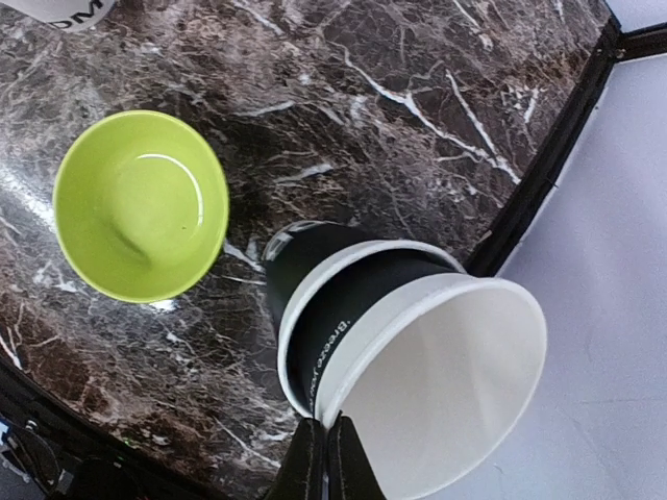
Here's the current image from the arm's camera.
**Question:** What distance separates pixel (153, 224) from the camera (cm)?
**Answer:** Approximately 23 centimeters

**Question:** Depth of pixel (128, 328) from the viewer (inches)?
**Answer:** Approximately 10 inches

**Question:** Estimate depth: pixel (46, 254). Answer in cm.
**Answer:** Approximately 22 centimeters

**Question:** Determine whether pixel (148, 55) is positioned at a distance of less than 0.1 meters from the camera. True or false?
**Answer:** False

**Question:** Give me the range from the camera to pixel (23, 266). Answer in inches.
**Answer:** Approximately 9 inches

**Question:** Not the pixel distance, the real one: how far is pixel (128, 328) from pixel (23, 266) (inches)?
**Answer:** Approximately 4 inches

